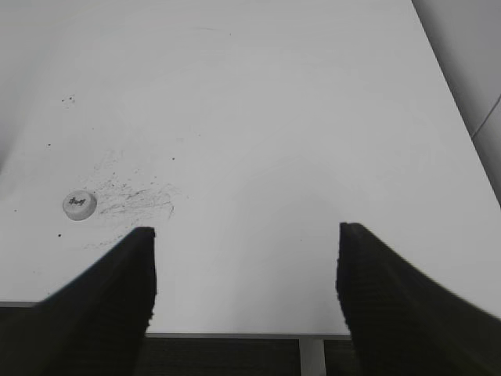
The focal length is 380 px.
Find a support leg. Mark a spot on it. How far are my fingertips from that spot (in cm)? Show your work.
Where the fingertips would meet: at (248, 254), depth ~ 12.1 cm
Support leg: at (312, 356), depth ~ 93.7 cm
Ahead = object depth - fingertip depth = 93.7 - 12.1 = 81.6 cm
Right of the fingertips ~ 14.7 cm
Down from the fingertips ~ 41.8 cm
Distance = sqrt(ahead**2 + right**2 + down**2) = sqrt(81.6**2 + 14.7**2 + 41.8**2) = 92.9 cm
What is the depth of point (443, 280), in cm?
35.7
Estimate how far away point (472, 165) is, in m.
0.43
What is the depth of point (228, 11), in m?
0.61
